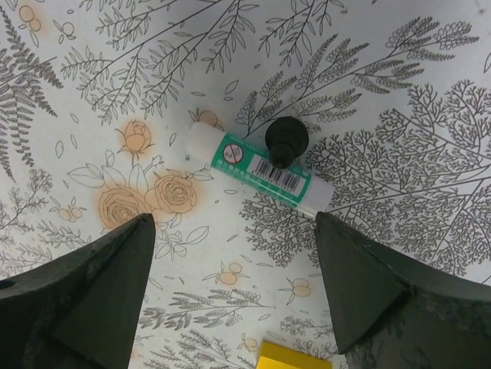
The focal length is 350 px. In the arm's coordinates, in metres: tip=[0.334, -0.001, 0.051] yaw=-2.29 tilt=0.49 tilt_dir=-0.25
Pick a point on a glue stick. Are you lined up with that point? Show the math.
Glue stick: at (291, 185)
Where the gripper would land: (248, 189)
Gap right in the image: about 0.022 m
Gap up in the image: about 0.004 m
Image right, in the arm's axes = (cos(yaw), sin(yaw)) = (cos(-2.29), sin(-2.29)) = (-0.659, -0.752)
Image up, in the arm's axes = (-sin(yaw), cos(yaw)) = (0.752, -0.659)
Move = gap right * image right + gap up * image up = 0.022 * (-0.659, -0.752) + 0.004 * (0.752, -0.659) = (-0.011, -0.019) m
Goal = tip + move = (0.334, -0.001) + (-0.011, -0.019) = (0.323, -0.020) m
Length of the move = sqrt((-0.011)^2 + (-0.019)^2) = 0.022 m
Lined up (within 0.02 m)? 0.022 >= 0.02, so no
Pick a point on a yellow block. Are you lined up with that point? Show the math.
Yellow block: at (279, 353)
Where the gripper would land: (248, 189)
Gap right in the image: about 0.019 m
Gap up in the image: about -0.132 m
Image right, in the arm's axes = (cos(yaw), sin(yaw)) = (cos(-2.29), sin(-2.29)) = (-0.659, -0.752)
Image up, in the arm's axes = (-sin(yaw), cos(yaw)) = (0.752, -0.659)
Move = gap right * image right + gap up * image up = 0.019 * (-0.659, -0.752) + (-0.132) * (0.752, -0.659) = (-0.112, 0.073) m
Goal = tip + move = (0.334, -0.001) + (-0.112, 0.073) = (0.222, 0.072) m
Length of the move = sqrt((-0.112)^2 + 0.073^2) = 0.134 m
Lined up (within 0.02 m)? 0.134 >= 0.02, so no
